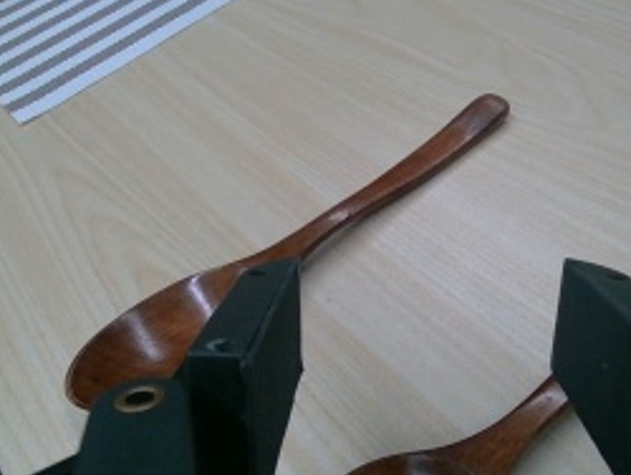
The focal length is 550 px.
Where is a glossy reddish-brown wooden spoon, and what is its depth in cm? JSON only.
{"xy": [137, 349], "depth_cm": 17.3}
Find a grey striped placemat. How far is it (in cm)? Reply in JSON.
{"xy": [44, 18], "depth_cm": 34.6}
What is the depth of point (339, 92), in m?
0.25
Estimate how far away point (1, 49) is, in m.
0.33
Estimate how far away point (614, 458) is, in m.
0.08
